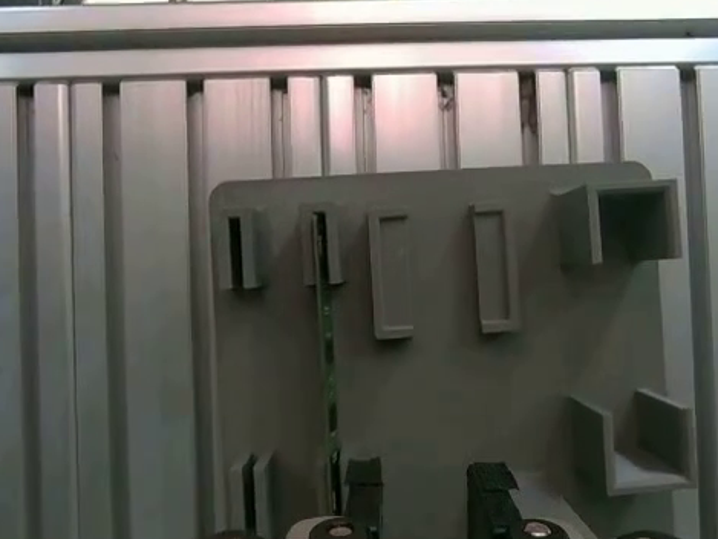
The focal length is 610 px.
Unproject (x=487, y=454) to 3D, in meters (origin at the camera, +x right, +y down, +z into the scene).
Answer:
(0.059, 0.085, 0.278)

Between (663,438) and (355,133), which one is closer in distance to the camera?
(663,438)

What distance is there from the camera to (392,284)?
0.886ft

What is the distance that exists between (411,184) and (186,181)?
10.6cm

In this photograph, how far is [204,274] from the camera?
0.289 meters

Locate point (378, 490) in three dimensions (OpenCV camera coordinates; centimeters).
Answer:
(0.5, 4.9, 13.7)

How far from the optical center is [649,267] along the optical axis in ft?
0.912

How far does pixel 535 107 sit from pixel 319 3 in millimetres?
116

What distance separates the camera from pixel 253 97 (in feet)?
0.946

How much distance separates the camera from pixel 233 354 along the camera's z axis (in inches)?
11.07

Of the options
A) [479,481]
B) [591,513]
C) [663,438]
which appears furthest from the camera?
[591,513]

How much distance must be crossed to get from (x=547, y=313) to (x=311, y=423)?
11.9 centimetres

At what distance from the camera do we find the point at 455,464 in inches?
10.96

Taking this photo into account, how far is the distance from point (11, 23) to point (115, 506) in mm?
232

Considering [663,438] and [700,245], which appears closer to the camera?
[663,438]

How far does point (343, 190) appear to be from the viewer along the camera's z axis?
278mm

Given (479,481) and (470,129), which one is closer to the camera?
(479,481)

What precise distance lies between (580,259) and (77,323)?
230 mm

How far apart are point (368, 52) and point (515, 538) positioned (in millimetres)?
236

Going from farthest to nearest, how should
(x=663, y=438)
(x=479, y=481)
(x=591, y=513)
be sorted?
(x=591, y=513)
(x=663, y=438)
(x=479, y=481)

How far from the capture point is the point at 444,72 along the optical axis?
289mm

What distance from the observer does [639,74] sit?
0.285 meters

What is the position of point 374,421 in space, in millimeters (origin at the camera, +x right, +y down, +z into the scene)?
(7, 69, 279)
